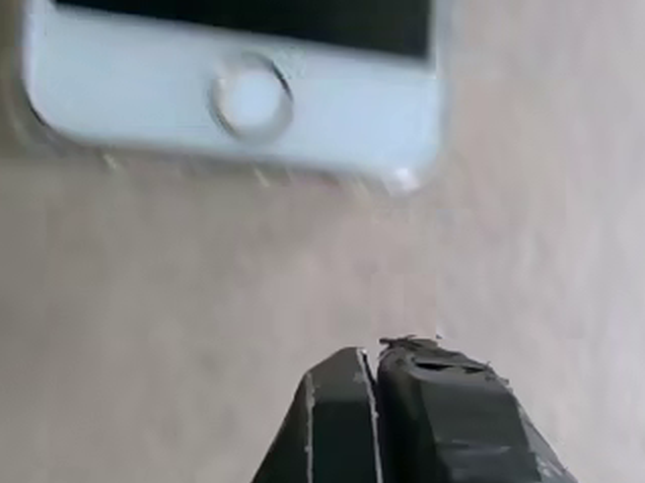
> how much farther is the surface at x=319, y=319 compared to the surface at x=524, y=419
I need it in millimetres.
57 millimetres farther.
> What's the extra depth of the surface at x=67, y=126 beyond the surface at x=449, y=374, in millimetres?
The surface at x=67, y=126 sits 26 millimetres further back.
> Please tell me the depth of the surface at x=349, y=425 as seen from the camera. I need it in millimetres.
70 millimetres.
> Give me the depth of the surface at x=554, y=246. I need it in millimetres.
It's 153 millimetres away.
